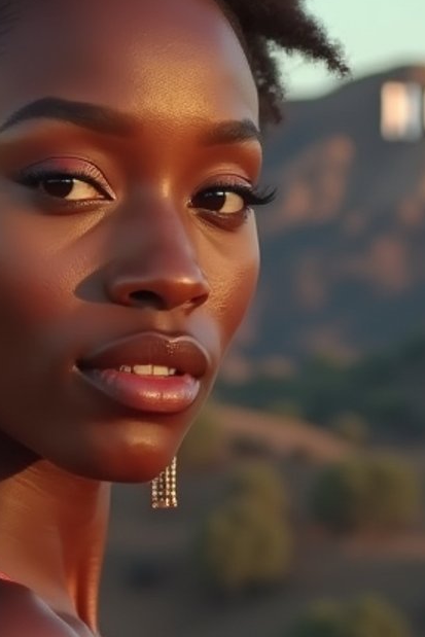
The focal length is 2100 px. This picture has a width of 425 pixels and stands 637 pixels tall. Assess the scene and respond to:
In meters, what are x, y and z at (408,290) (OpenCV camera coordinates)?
(6.79, -0.96, 73.68)

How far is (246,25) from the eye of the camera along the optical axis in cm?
255

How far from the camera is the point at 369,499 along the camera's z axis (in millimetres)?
31188

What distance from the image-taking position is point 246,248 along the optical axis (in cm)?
222

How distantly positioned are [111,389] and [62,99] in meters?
0.29

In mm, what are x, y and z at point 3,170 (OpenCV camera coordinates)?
(-204, -145, 2053)

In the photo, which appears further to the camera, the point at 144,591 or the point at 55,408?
the point at 144,591

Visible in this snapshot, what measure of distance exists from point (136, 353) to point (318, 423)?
41111 millimetres

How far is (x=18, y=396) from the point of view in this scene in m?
2.07

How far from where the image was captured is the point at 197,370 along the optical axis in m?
2.09

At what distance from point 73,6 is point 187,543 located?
2909 centimetres

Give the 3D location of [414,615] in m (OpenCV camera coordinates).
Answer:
(2.65, 3.91, 27.70)

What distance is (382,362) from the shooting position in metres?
46.0

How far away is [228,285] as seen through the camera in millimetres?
2168

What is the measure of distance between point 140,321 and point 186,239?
0.34 feet

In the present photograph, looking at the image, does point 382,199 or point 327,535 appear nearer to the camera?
point 327,535

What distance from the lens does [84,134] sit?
81.0 inches

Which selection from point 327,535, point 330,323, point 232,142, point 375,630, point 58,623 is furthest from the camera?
point 330,323

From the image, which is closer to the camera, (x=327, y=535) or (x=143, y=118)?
(x=143, y=118)

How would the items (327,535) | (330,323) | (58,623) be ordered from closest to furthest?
1. (58,623)
2. (327,535)
3. (330,323)

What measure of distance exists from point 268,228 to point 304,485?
45.1 m

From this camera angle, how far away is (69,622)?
2129 mm

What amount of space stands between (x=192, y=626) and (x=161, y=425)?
26733mm
